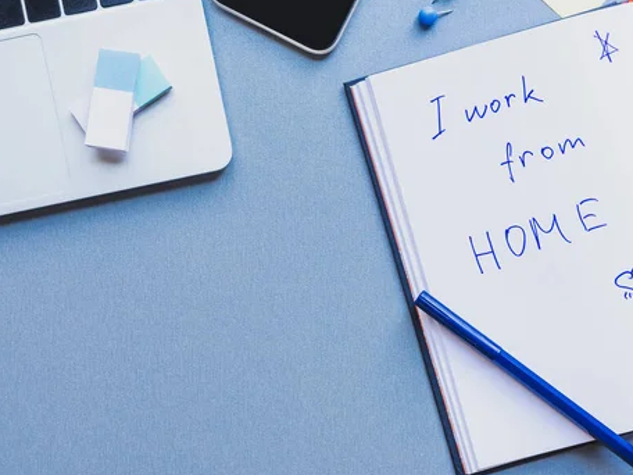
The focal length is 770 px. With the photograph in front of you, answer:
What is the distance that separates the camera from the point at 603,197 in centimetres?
49

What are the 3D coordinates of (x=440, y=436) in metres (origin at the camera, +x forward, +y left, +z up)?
(0.50, -0.08, -0.13)

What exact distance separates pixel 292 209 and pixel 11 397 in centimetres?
22

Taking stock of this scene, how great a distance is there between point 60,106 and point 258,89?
12 cm

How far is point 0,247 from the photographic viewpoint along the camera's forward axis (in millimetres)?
497

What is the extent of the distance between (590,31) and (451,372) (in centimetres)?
23

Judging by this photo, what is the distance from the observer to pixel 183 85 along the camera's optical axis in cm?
47

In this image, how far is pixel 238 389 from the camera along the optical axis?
50 cm

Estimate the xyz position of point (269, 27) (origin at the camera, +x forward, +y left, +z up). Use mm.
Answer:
(493, 30, 135)

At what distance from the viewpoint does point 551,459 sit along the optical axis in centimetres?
50

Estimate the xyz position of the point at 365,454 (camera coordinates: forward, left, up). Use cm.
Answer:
(50, -3, -14)

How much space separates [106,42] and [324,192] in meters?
0.16

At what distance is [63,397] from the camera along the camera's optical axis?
498 millimetres

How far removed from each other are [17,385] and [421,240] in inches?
10.9

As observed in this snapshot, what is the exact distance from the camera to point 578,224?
49 centimetres

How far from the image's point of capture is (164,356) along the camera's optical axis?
50cm

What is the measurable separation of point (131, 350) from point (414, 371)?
0.60 feet

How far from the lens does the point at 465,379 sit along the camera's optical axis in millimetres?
488
